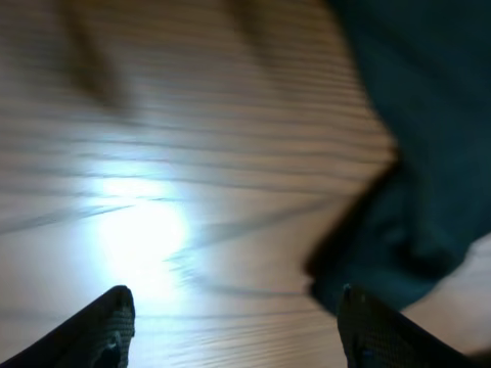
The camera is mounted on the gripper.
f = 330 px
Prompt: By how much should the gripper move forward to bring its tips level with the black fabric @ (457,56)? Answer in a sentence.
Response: The forward distance from the fingertips along the approach axis to the black fabric @ (457,56) is 114 millimetres.

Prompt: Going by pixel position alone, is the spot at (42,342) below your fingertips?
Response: Yep.

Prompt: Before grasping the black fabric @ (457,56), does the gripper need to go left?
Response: Nope

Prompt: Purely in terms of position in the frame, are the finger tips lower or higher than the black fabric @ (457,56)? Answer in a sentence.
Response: In the frame, the finger tips appear lower than the black fabric @ (457,56).

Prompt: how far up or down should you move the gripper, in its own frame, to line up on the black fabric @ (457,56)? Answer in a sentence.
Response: The gripper's vertical error to the black fabric @ (457,56), expressed in its own frame, is 57 millimetres up.

